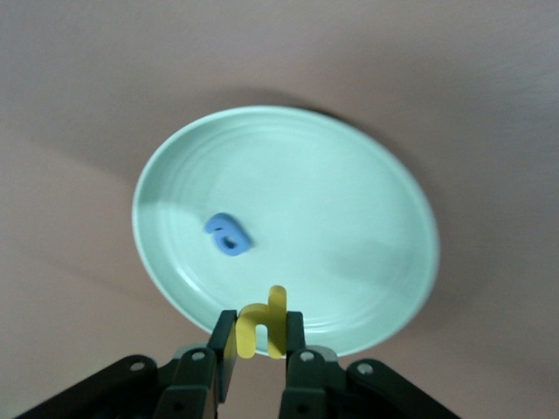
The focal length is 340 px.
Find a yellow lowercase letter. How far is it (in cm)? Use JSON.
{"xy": [262, 322], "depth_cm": 14.7}
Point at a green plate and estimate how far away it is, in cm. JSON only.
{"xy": [286, 227], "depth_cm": 23.7}
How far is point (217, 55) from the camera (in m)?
0.193
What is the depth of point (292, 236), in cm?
24.0
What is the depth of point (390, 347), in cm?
28.3
